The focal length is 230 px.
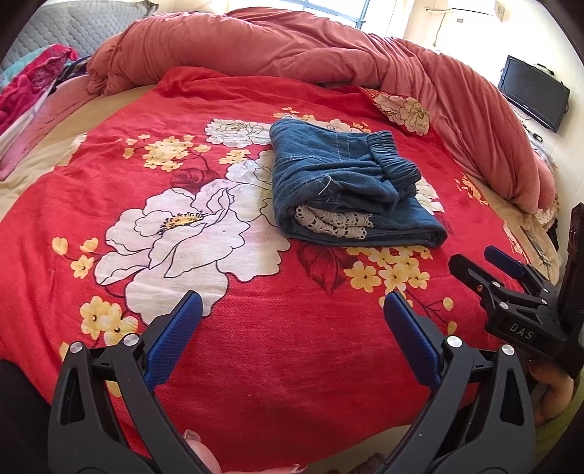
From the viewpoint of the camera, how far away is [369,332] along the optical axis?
12.6 centimetres

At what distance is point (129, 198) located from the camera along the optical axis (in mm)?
169

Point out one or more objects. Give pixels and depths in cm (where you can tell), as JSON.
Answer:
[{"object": "red floral blanket", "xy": [255, 328], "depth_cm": 11.6}, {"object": "dark monitor", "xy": [533, 93]}, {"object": "bunched salmon duvet", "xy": [292, 47], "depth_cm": 45.4}]

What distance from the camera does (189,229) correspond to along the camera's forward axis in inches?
6.13

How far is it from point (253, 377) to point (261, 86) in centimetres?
54.6

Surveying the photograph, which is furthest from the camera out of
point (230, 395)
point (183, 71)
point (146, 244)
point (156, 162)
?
point (183, 71)

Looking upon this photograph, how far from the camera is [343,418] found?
0.290ft

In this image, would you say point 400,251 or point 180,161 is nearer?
point 400,251

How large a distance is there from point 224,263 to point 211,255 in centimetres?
1.2

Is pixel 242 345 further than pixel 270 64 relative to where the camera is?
No

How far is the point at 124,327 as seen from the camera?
0.094 metres

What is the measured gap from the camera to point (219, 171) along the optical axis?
8.71 inches

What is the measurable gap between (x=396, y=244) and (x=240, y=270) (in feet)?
0.454

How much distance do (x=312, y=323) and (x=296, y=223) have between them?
7.5cm

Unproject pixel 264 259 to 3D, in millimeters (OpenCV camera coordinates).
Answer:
(-18, 17, 150)

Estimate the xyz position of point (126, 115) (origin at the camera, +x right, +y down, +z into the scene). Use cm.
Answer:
(-29.0, -20.8, 27.6)

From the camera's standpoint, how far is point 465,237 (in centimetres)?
23.5

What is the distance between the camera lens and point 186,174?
0.211 metres
